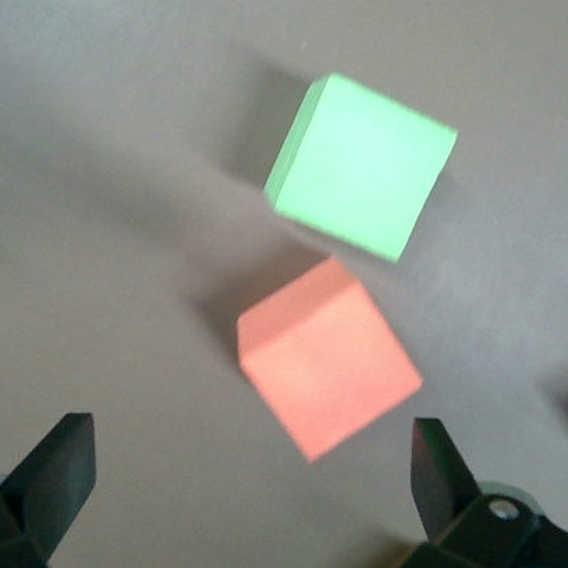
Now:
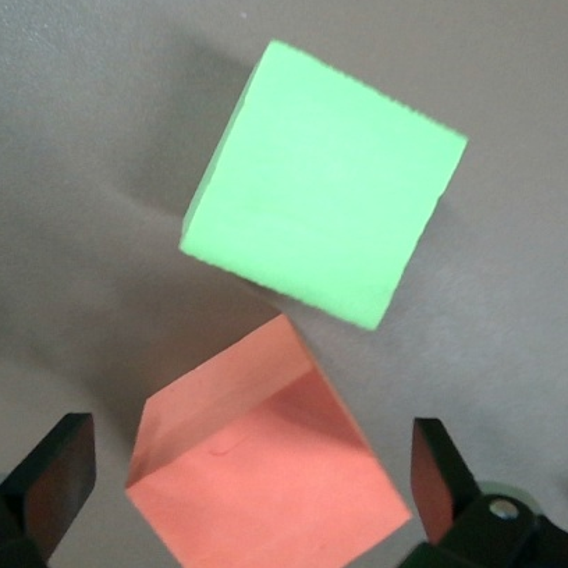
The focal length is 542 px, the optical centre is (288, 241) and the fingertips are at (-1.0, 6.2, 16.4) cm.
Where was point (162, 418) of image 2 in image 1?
[255, 325]
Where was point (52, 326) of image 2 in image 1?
[176, 264]
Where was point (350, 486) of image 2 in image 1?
[382, 366]
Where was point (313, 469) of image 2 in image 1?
[358, 356]
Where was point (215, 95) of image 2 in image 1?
[284, 103]
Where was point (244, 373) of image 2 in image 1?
[310, 296]
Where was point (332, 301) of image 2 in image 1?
[369, 242]
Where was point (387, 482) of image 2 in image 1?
[408, 362]
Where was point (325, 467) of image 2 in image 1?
[365, 354]
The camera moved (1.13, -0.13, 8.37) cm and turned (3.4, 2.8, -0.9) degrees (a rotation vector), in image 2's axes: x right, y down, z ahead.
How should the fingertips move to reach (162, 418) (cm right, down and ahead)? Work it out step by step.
Match in image 1: (255, 325)
Lens distortion: small
With the camera's turn undone = (255, 325) rotated by (-3.4, -2.8, 0.9) degrees = (226, 358)
Shift in x = 226 − 162 = 64 px
Pixels from centre = 226 − 288 = -62 px
Depth = (focal length × move right − pixels from centre × move ahead) ÷ shift = (542 × 1.13 − (-62) × 8.37) ÷ 64 = (612.46 − (-518.94)) ÷ 64 = 1131.4 ÷ 64 = 17.7 cm
Right of the camera = (x − centre x) × depth ÷ focal length = (162 − 288) × 17.7 ÷ 542 = -4.1 cm
Down from the camera = (y − centre y) × depth ÷ focal length = (418 − 241) × 17.7 ÷ 542 = 5.8 cm
From the fingertips = (right, down, depth) − fingertips = (-4.1, 5.8, 17.7) − (-1.0, 6.2, 16.4) = (-3.1, -0.4, 1.3) cm
Would the fingertips close on that exact spot? maybe
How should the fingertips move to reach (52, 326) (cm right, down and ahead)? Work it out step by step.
Match in image 1: (176, 264)
Lens distortion: small
With the camera's turn undone = (176, 264) rotated by (-3.4, -2.8, 0.9) degrees = (147, 295)
Shift in x = 147 − 52 = 95 px
Pixels from centre = 147 − 288 = -141 px
Depth = (focal length × move right − pixels from centre × move ahead) ÷ shift = (542 × 1.13 − (-141) × 8.37) ÷ 95 = (612.46 − (-1180.17)) ÷ 95 = 1792.63 ÷ 95 = 18.9 cm
Right of the camera = (x − centre x) × depth ÷ focal length = (52 − 288) × 18.9 ÷ 542 = -8.2 cm
Down from the camera = (y − centre y) × depth ÷ focal length = (326 − 241) × 18.9 ÷ 542 = 3.0 cm
From the fingertips = (right, down, depth) − fingertips = (-8.2, 3.0, 18.9) − (-1.0, 6.2, 16.4) = (-7.2, -3.2, 2.5) cm
Would the fingertips close on that exact spot? no
